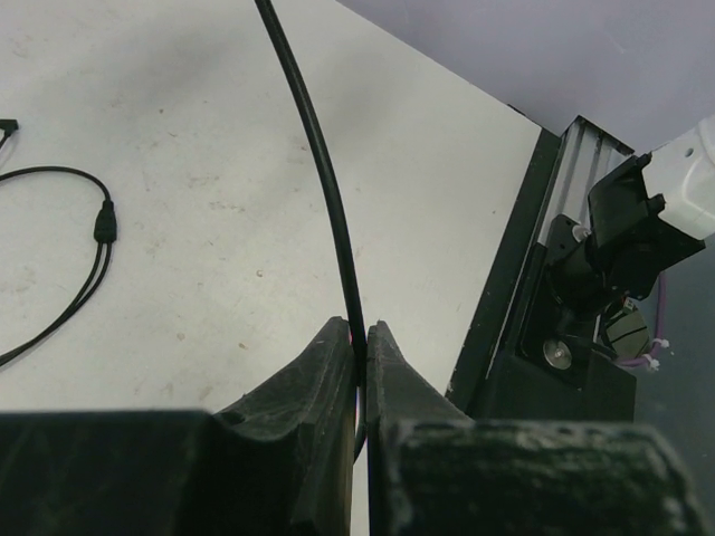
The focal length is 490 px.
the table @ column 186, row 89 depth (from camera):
47 cm
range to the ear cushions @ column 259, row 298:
not in frame
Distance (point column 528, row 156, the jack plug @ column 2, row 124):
52 cm
